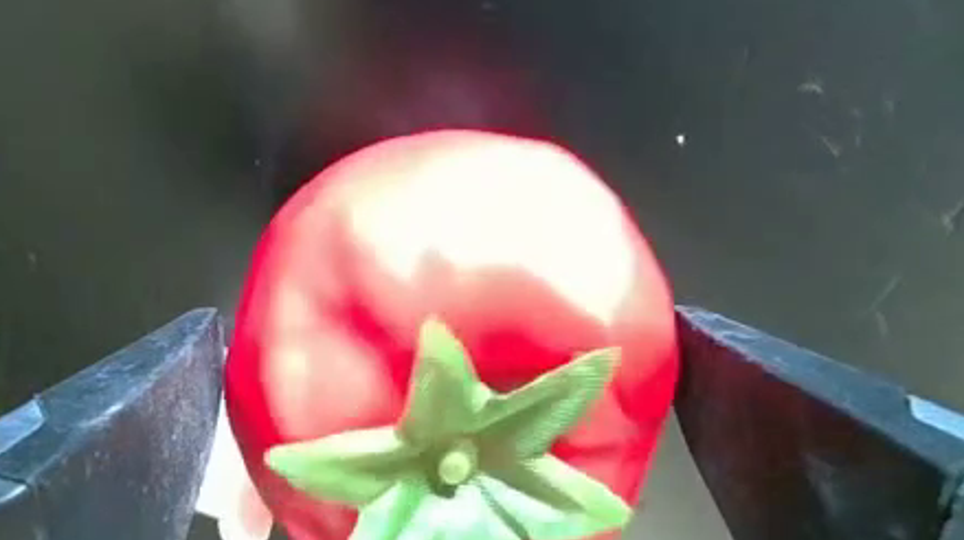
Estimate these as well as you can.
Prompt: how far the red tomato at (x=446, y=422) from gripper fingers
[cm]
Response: 2.2 cm from the fingertips.

